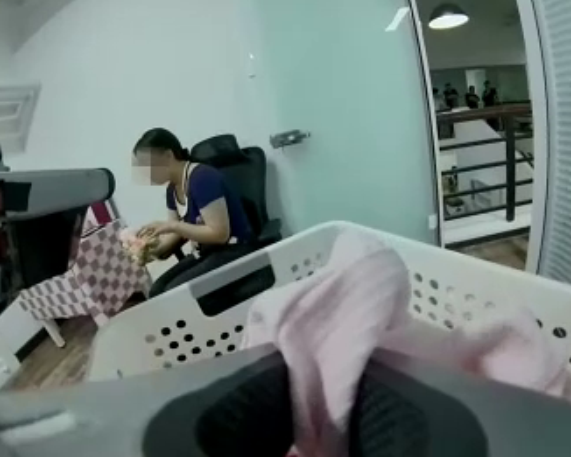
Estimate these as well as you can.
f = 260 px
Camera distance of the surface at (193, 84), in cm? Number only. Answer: 148.8
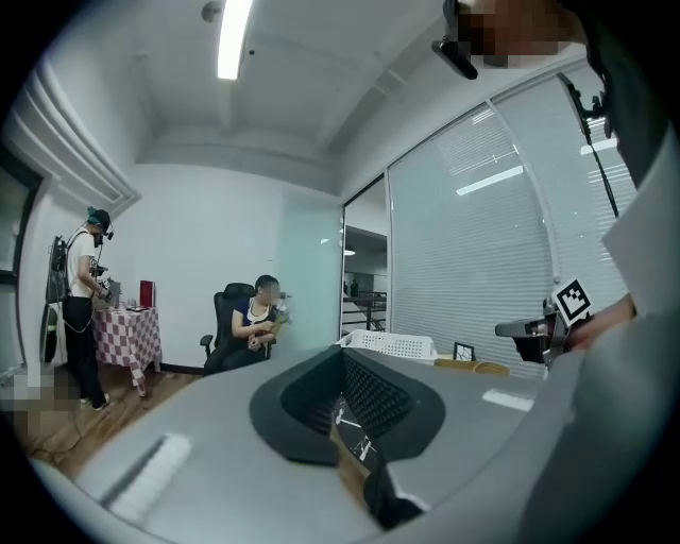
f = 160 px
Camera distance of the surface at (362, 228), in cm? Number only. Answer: 275.5
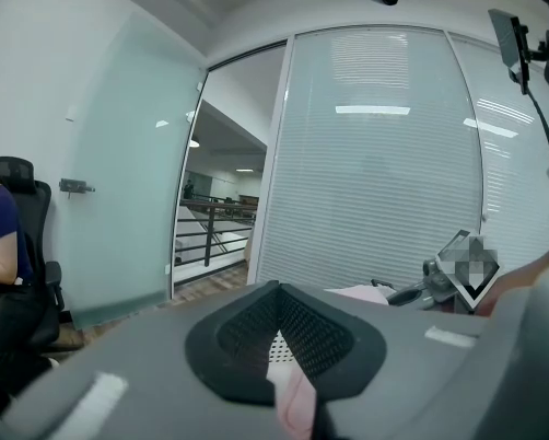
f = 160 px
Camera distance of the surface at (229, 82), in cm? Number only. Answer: 174.9
